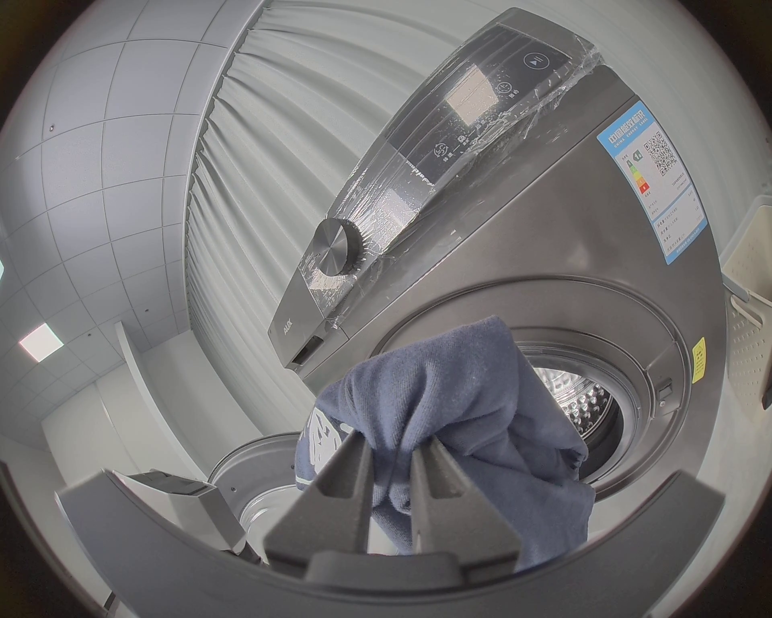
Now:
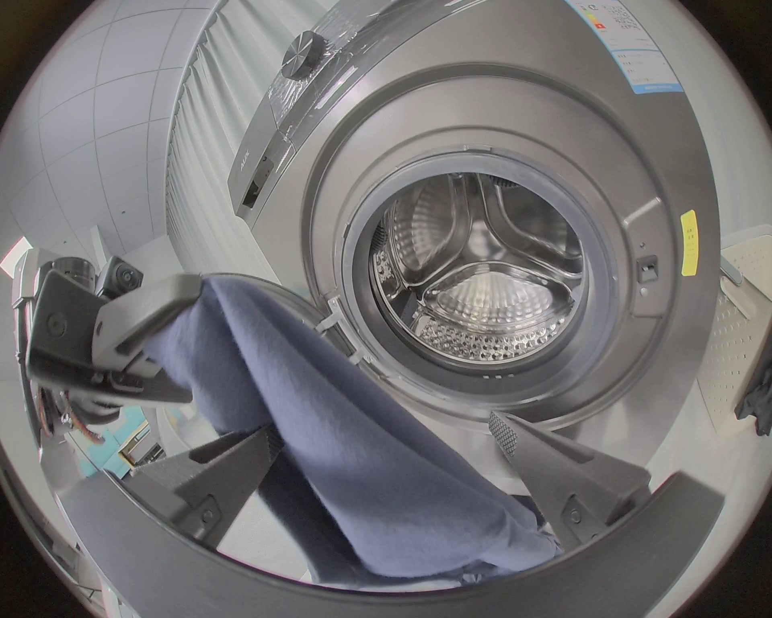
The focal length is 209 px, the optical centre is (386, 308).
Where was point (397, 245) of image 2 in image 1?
hidden
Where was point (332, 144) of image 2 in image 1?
[385, 336]
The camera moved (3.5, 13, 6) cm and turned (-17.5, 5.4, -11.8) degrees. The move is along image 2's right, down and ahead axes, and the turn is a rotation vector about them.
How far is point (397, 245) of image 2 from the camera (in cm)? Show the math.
Same point in image 1: hidden, so can't triangulate
Estimated depth: about 55.1 cm
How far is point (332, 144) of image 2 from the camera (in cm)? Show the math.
Same point in image 1: (385, 336)
Lens distortion: too large to triangulate
Estimated depth: about 18.3 cm
